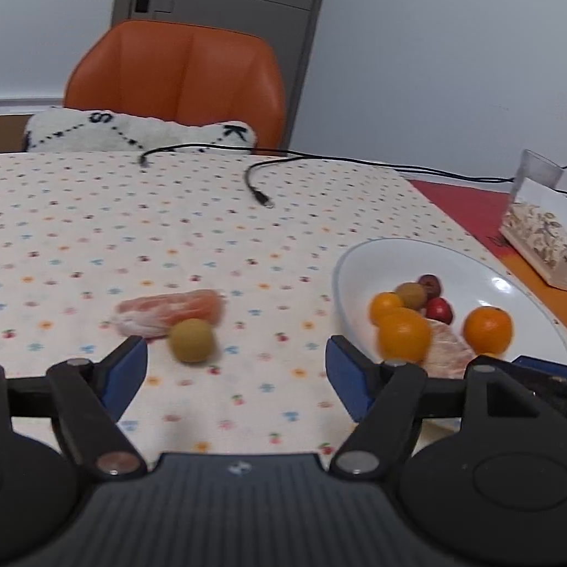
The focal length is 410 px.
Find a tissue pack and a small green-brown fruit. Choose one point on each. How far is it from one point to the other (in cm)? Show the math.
Tissue pack: pixel (545, 231), depth ≈ 42.3 cm
Small green-brown fruit: pixel (192, 339), depth ≈ 22.4 cm
Gap in the image plane ≈ 43.3 cm
Depth gap = 42.3 − 22.4 = 19.9 cm
Distance = √(gap in the image plane² + depth gap²) = √(43.3² + 19.9²) = 47.7 cm
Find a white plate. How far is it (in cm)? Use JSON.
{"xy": [479, 264], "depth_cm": 32.5}
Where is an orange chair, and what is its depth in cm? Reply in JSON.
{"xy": [177, 83], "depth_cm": 85.5}
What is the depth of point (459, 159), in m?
1.01
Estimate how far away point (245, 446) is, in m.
0.19
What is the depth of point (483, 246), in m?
0.45
